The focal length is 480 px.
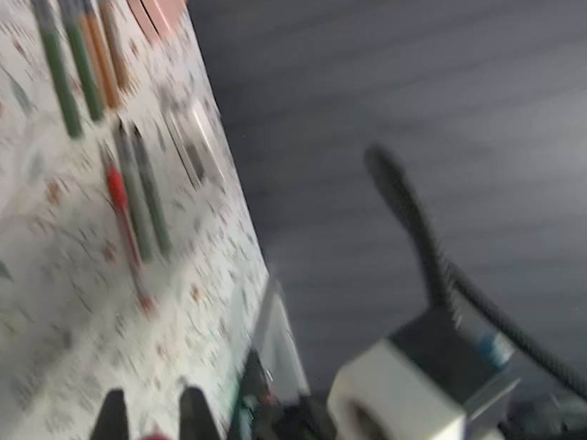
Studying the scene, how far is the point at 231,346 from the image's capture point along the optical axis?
23.29 inches

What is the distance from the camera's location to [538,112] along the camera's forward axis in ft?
2.35

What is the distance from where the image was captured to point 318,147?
75.8 cm

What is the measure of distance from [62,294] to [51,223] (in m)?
0.04

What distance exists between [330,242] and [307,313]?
0.446 feet

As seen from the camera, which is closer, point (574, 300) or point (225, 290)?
point (225, 290)

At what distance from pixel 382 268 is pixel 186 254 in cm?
40.9

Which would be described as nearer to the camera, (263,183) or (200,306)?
(200,306)

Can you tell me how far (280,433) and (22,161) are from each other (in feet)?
0.67

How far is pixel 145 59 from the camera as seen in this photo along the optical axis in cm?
47.0

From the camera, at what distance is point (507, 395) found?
6.53 inches

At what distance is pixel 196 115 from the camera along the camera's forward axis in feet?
1.62

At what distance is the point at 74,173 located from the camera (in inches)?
12.68

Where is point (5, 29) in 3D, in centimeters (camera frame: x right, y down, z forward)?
(-18.5, -11.5, 26.3)

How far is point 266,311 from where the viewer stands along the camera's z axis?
0.76 m

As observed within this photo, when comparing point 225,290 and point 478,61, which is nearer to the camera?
point 225,290

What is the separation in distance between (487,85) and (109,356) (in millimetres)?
584

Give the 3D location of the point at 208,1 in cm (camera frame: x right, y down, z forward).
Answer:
(-12.1, -30.2, 67.0)

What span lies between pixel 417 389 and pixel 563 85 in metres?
0.65

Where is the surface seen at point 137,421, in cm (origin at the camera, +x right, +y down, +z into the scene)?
(-12.1, 14.4, 37.1)

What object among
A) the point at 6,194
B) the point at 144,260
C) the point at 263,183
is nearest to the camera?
the point at 6,194

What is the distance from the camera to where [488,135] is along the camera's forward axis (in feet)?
2.41

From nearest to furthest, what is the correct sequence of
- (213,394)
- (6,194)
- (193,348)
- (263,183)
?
(6,194)
(193,348)
(213,394)
(263,183)
